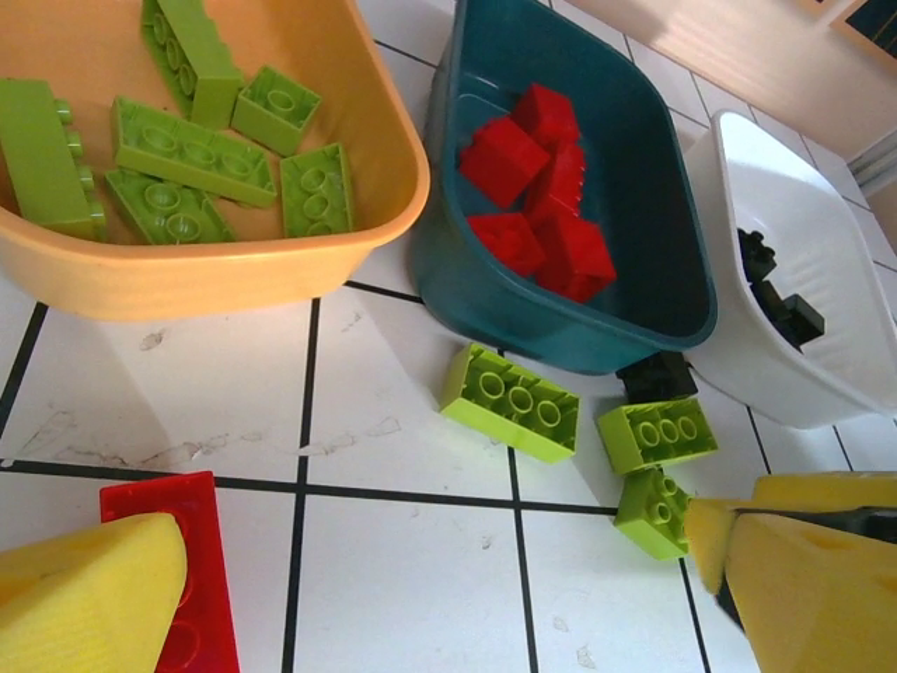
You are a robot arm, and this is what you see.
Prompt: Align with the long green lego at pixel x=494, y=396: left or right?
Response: Right for the long green lego at pixel x=494, y=396.

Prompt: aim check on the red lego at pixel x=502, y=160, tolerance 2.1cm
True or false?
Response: false

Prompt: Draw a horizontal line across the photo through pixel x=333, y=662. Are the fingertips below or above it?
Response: In the photo, the fingertips are above pixel x=333, y=662.

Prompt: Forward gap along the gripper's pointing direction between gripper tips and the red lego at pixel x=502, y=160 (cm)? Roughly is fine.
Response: Looks like 27cm.

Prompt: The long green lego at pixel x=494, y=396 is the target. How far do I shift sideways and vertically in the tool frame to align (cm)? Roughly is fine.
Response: The gripper should go 2cm right and 6cm down.

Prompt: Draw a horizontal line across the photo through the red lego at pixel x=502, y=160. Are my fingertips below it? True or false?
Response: True.

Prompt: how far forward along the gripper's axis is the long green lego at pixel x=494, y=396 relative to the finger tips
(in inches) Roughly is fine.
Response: Around 6in forward.

